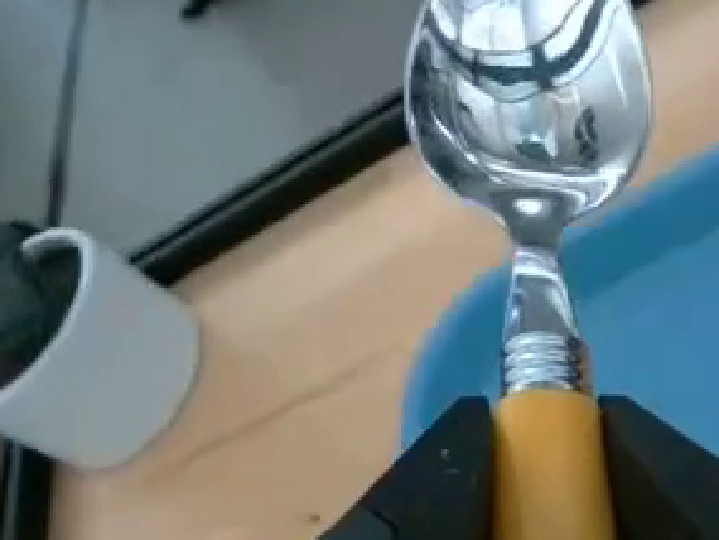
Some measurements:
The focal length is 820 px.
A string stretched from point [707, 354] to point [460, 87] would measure 0.190m.
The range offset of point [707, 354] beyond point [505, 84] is 0.146m.
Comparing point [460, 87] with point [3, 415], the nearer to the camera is point [460, 87].
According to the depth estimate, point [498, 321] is 0.338m from the camera.
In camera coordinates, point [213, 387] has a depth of 0.436m.
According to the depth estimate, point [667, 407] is 0.282m from the camera.
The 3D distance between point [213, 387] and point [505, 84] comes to 0.328m.
